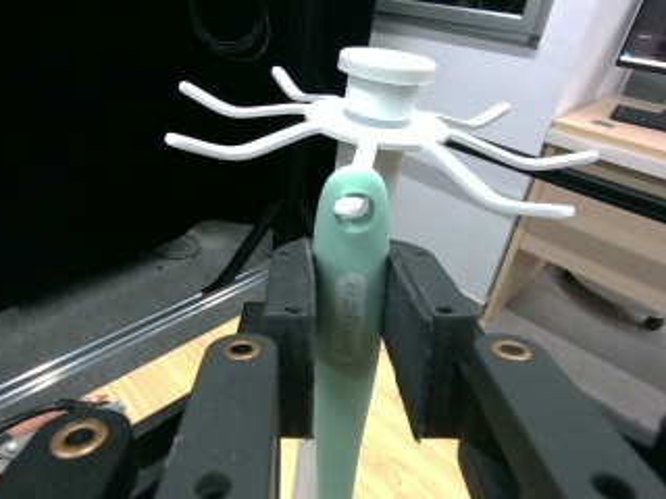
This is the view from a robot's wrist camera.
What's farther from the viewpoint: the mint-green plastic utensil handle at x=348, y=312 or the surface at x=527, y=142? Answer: surface at x=527, y=142
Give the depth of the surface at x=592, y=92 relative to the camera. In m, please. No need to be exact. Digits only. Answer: 1.49
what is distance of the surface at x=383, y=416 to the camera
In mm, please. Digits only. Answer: 542
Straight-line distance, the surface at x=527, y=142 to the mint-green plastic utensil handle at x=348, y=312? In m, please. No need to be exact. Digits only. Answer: 1.40
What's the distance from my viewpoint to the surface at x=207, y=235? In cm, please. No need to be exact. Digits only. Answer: 197
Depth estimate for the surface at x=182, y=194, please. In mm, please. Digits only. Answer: 1605
